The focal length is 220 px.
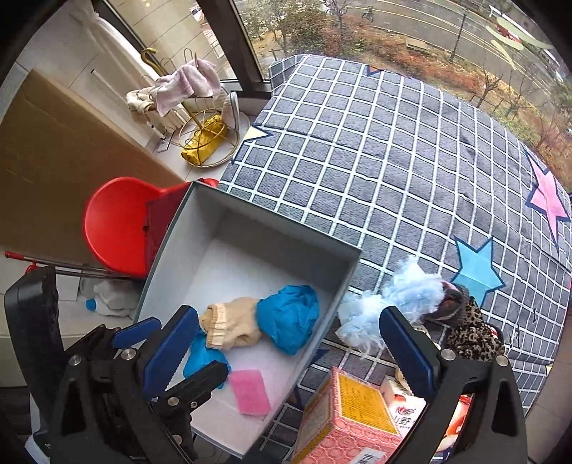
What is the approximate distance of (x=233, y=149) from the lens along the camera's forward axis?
996mm

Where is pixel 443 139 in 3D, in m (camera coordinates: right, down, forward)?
(0.279, -0.188, 0.289)

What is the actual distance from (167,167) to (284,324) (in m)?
0.92

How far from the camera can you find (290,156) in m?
0.33

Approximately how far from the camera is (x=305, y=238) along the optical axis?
257 millimetres

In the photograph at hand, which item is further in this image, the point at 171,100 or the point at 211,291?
the point at 171,100

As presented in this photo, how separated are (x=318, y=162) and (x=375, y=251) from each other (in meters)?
0.16

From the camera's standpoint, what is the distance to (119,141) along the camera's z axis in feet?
1.80

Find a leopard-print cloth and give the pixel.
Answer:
(472, 332)

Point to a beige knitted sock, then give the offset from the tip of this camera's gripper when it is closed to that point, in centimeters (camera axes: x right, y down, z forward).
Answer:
[232,321], offset (-7.0, 6.1, 13.0)

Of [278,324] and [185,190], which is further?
[185,190]

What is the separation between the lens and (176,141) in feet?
3.62

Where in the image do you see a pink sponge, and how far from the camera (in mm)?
(249, 392), 261 mm

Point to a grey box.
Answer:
(257,211)

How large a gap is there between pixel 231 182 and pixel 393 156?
264mm

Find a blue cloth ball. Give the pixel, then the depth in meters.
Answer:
(288, 318), 0.238 meters

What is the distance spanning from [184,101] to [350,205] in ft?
3.76

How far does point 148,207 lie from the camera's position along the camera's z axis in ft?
2.12

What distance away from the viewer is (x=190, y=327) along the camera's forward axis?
97mm

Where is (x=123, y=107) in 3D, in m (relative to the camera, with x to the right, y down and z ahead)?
(-0.878, -0.729, 0.755)

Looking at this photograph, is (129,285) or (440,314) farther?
(129,285)

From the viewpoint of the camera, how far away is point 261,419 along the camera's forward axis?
0.25 meters

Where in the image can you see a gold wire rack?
[189, 112]
